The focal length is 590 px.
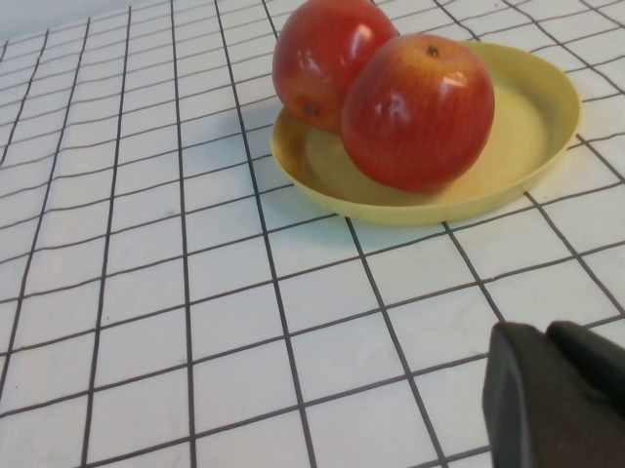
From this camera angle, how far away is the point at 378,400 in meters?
0.250

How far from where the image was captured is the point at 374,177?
0.327m

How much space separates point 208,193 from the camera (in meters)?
0.381

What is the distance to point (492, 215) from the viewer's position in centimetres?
31.6

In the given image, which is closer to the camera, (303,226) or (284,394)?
(284,394)

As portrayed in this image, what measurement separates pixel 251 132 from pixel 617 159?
236 mm

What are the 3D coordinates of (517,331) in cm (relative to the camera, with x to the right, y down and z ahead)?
(3.7, 1.6, 10.6)

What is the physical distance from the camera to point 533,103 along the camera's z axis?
0.369 meters

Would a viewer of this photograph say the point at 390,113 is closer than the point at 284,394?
No

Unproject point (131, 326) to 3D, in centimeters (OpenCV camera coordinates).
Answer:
(-9.3, 4.4, 30.9)

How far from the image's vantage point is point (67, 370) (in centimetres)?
29.6

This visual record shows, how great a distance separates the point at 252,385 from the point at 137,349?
0.222ft

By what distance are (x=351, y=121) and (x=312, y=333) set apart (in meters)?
0.115

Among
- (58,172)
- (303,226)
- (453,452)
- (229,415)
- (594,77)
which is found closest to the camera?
(453,452)

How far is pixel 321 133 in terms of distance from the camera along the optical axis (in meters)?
0.400

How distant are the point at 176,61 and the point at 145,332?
0.316 metres

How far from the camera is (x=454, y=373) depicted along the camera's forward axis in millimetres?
252
